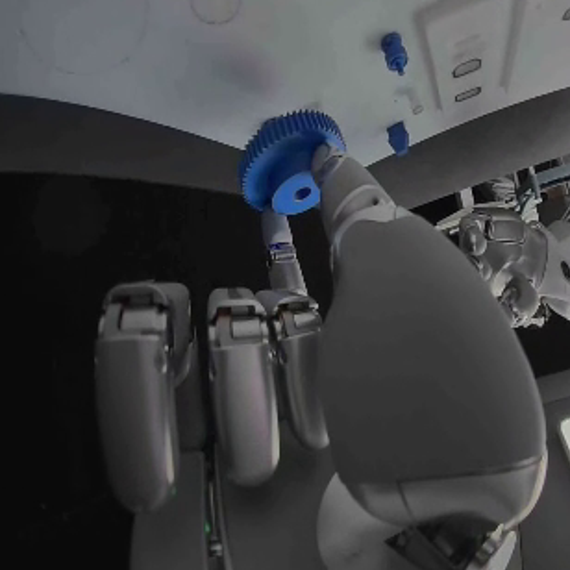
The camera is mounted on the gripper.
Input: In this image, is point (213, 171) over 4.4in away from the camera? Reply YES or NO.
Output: YES
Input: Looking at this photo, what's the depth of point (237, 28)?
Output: 3.9in
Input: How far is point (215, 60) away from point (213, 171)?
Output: 5.3in
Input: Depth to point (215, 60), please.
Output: 4.5in
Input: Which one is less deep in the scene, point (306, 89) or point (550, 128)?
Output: point (306, 89)
